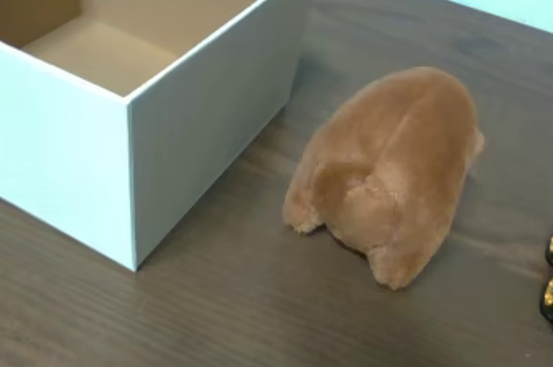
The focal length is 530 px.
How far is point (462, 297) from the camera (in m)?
0.28
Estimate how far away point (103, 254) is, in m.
0.27
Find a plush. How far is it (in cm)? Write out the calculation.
Pixel: (389, 156)
Edge pixels: (343, 242), (449, 75)
Apparent size = √((449 - 343)² + (242 - 75)²) = 198 px
Real size ≈ 9.7 cm
Distance = focal length × real size / apparent size = 530 × 9.7 / 198 = 26.0 cm
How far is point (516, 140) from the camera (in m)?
0.39
